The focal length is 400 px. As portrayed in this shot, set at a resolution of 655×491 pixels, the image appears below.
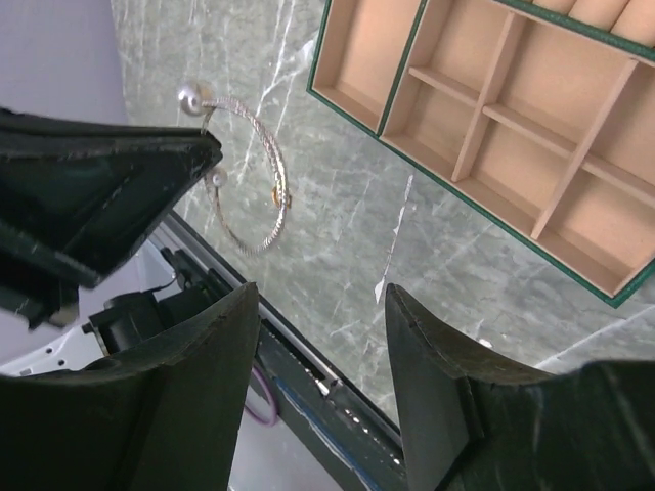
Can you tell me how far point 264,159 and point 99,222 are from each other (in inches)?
8.11

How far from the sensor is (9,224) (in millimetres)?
150

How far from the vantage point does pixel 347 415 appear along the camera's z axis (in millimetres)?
393

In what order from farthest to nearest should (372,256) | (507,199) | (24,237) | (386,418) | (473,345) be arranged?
(386,418)
(372,256)
(507,199)
(24,237)
(473,345)

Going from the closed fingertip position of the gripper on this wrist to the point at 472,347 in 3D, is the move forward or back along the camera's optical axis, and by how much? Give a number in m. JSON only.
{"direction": "back", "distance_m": 0.062}

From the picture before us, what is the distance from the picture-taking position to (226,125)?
39.8 cm

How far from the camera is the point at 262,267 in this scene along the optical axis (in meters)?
0.431

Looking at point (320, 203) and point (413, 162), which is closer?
point (413, 162)

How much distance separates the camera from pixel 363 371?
1.168 feet

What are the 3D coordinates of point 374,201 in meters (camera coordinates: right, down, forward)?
(0.028, -0.030, 0.286)

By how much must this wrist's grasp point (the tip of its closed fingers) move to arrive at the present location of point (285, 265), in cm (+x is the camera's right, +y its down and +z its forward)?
(-4.4, 0.3, 24.9)

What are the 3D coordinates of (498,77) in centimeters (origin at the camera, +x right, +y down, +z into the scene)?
(7.6, -7.7, 18.5)

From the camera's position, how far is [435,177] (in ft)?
0.710

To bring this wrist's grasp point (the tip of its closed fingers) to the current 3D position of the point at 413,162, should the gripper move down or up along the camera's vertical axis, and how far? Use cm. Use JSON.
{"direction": "up", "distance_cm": 6.3}

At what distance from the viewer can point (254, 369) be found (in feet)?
1.653

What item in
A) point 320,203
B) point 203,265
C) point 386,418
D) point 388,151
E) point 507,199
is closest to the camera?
point 507,199

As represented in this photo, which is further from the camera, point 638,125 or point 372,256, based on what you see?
point 372,256

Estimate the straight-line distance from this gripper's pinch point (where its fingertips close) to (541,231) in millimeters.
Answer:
110

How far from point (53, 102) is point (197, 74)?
28.7 centimetres

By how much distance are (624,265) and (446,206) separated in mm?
96

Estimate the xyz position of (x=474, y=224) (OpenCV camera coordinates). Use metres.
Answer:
(0.081, -0.011, 0.234)

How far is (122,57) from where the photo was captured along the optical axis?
542mm

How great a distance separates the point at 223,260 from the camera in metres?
0.502

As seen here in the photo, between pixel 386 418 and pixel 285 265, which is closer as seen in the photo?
pixel 386 418

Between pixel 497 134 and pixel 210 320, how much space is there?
169 millimetres

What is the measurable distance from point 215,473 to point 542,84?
0.197 metres

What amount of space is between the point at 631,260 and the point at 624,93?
0.236 ft
